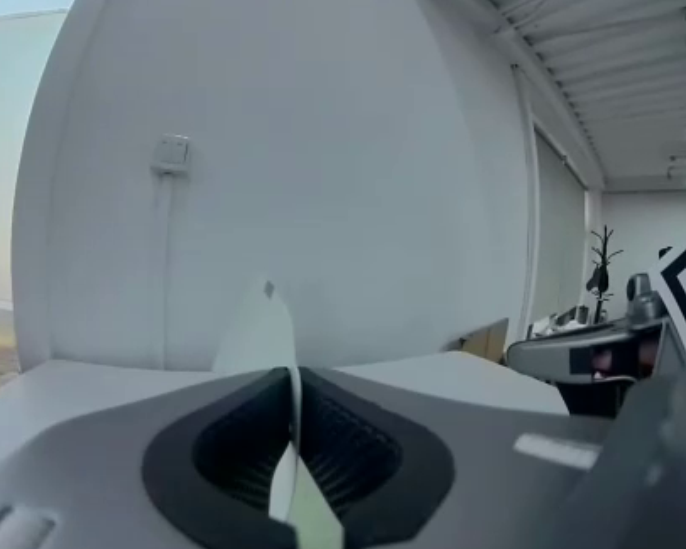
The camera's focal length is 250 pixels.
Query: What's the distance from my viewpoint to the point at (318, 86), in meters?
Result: 0.612 m
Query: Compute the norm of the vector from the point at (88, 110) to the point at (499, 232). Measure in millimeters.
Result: 1637 mm
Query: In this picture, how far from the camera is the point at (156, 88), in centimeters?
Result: 39.3 cm
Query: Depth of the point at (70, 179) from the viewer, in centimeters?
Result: 32.7 cm
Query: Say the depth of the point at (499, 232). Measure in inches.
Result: 48.1 in
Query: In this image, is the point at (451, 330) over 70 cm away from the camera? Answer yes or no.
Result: yes
